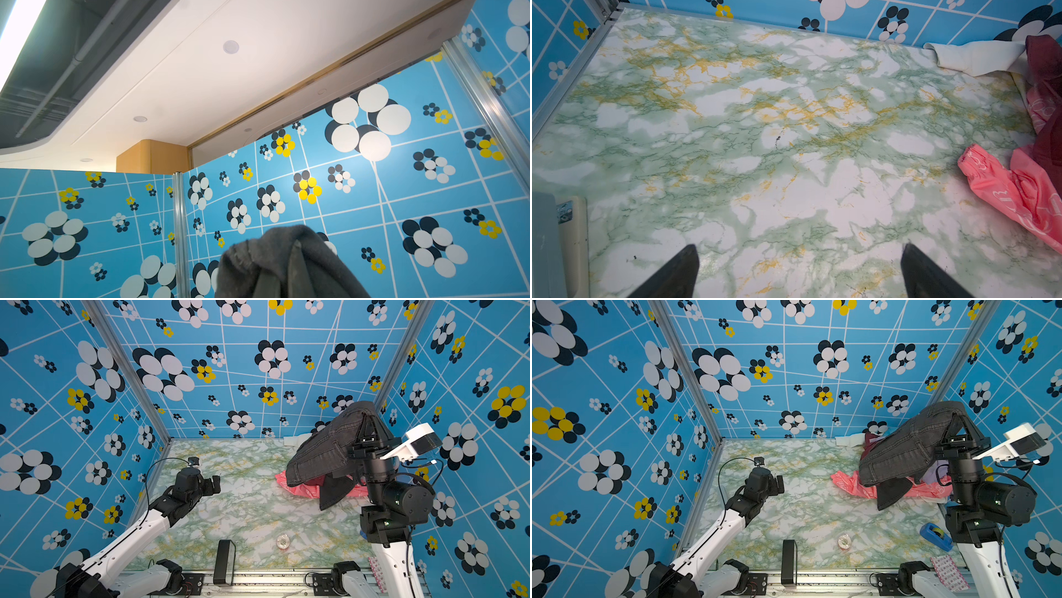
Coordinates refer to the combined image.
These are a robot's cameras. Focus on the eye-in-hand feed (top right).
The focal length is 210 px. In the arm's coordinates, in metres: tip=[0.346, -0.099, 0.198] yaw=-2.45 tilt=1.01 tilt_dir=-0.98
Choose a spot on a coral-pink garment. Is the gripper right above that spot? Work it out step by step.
Coral-pink garment: at (1018, 195)
Where the gripper would land: (772, 264)
Error right in the image ≈ 0.389 m
Error up in the image ≈ 0.086 m
Image right, in the arm's axes = (cos(yaw), sin(yaw)) = (cos(-2.45), sin(-2.45)) = (-0.770, -0.638)
Image up, in the arm's axes = (-sin(yaw), cos(yaw)) = (0.638, -0.770)
Move = error right × image right + error up × image up = 0.389 × (-0.770, -0.638) + 0.086 × (0.638, -0.770) = (-0.245, -0.314) m
New position = tip + move = (0.346, -0.099) + (-0.245, -0.314) = (0.101, -0.413) m
Length of the move = √((-0.245)² + (-0.314)²) = 0.398 m
Lined up (within 0.02 m)? 0.398 ≥ 0.02, so no
